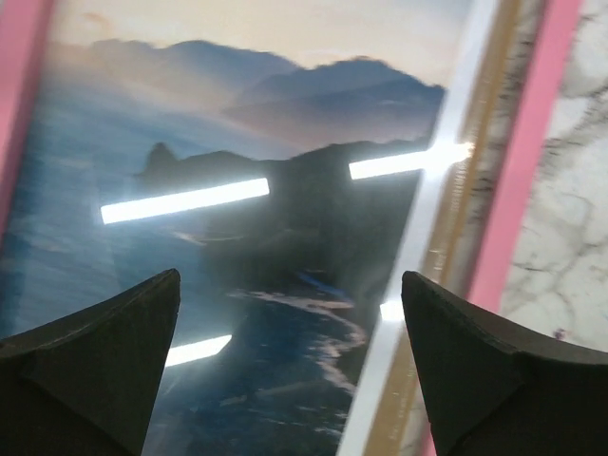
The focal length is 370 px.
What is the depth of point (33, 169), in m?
0.242
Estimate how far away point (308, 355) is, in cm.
25.2
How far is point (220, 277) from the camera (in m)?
0.249
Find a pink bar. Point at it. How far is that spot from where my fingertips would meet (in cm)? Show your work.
Where the fingertips would meet: pixel (290, 279), depth: about 14.9 cm
Pink bar: pixel (560, 19), depth: about 24.3 cm
Ahead = object depth - fingertip depth = 24.3 - 14.9 = 9.4 cm
Right of the fingertips: about 17.4 cm
Down from the fingertips: about -16.0 cm
Distance = sqrt(ahead^2 + right^2 + down^2) = sqrt(9.4^2 + 17.4^2 + (-16.0)^2) = 25.4 cm
